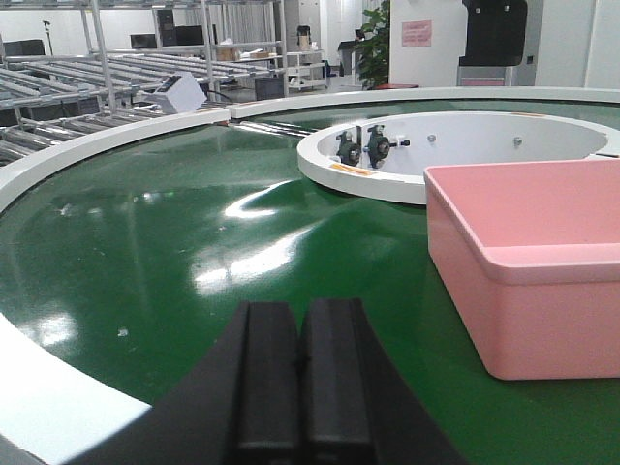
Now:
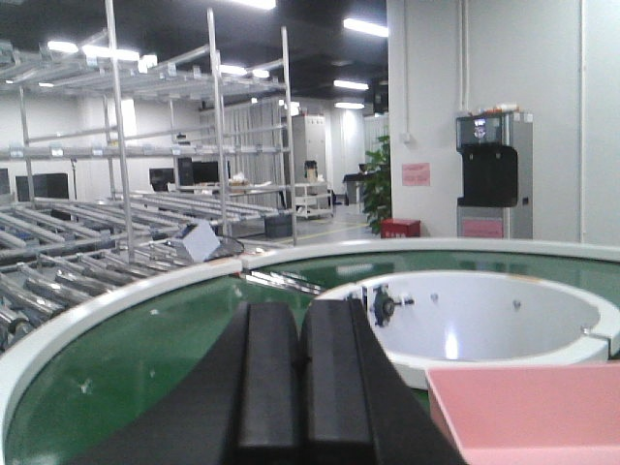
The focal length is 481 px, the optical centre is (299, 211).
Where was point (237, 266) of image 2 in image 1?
[225, 115]
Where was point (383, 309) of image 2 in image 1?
[377, 150]
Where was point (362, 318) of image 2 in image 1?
on the gripper
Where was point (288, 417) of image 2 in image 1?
on the gripper
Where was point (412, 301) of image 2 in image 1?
[408, 142]
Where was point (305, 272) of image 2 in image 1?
[297, 122]
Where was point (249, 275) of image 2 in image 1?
[238, 124]
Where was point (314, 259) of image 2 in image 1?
[306, 109]
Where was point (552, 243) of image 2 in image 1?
[558, 88]
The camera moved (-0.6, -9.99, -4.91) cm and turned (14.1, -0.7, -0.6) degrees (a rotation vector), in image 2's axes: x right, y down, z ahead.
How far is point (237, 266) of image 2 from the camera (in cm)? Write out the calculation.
Same point in image 1: (225, 115)
Lens distortion: small
With the camera's turn undone = (225, 115) rotated by (-14.1, 0.7, 0.6) degrees = (233, 234)
Parallax in y = 234 - 266 = -32 px
Pixels from centre = 234 - 211 = 23 px
Depth = (focal length * move down - pixels from centre * move ahead) / parallax = (481 * (-9.99) - 23 * (-4.91)) / (-32) = (-4805.19 - (-112.93)) / (-32) = -4692.26 / (-32) = 146.6 cm
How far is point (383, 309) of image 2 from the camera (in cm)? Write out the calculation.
Same point in image 1: (377, 150)
Lens distortion: small
With the camera's turn undone = (377, 150) rotated by (-14.1, 0.7, 0.6) degrees = (383, 270)
Parallax in y = 270 - 309 = -39 px
Pixels from centre = 270 - 211 = 59 px
Depth = (focal length * move down - pixels from centre * move ahead) / parallax = (481 * (-9.99) - 59 * (-4.91)) / (-39) = (-4805.19 - (-289.69)) / (-39) = -4515.5 / (-39) = 115.8 cm
